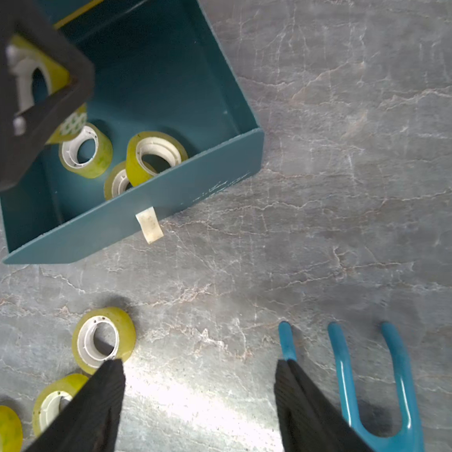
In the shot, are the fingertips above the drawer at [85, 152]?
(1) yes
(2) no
(2)
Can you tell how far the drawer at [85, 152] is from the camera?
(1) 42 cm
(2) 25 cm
(2)
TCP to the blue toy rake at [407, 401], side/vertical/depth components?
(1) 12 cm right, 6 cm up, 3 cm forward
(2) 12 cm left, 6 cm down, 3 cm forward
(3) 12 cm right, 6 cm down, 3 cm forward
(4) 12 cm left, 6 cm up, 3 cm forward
(3)
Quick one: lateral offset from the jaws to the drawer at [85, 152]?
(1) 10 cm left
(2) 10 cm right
(1)
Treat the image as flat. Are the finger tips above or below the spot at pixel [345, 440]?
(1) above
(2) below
(1)
